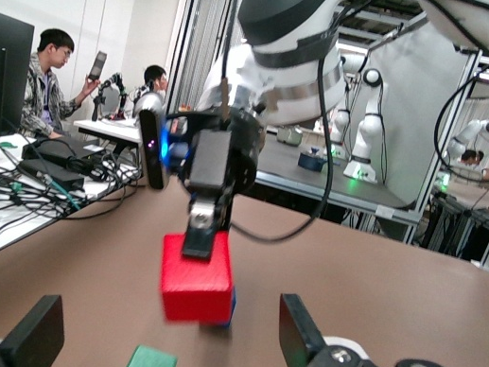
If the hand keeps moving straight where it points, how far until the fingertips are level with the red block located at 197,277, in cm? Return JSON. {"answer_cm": 13.9}
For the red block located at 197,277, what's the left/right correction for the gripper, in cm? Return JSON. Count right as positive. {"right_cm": 1.2}
